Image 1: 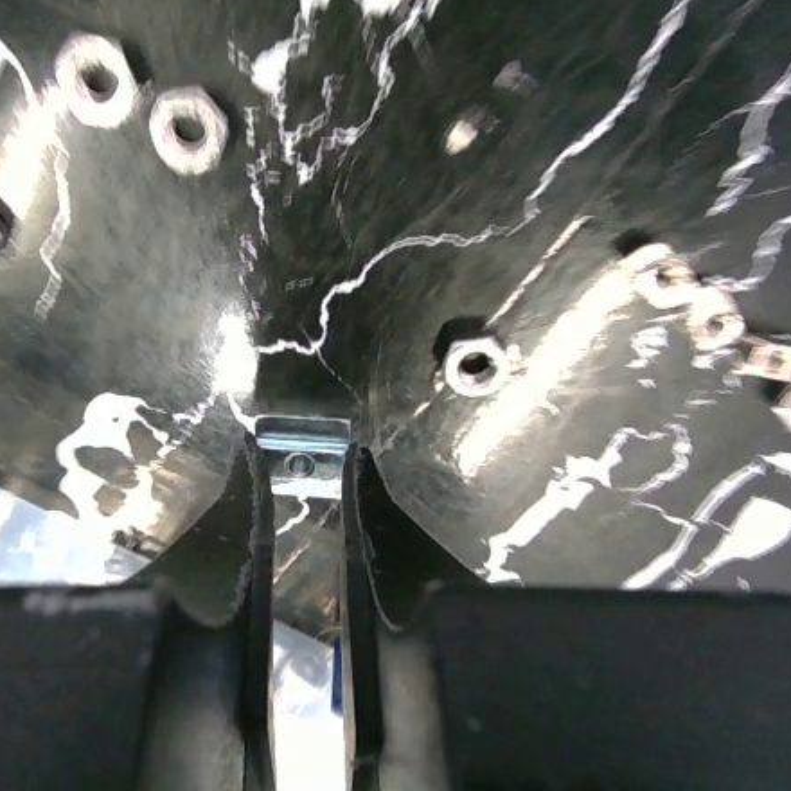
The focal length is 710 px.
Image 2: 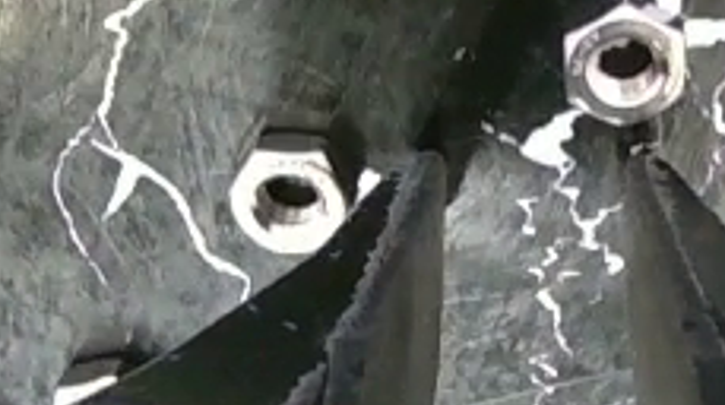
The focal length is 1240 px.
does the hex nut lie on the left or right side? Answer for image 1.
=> Left.
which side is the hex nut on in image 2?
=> Right.
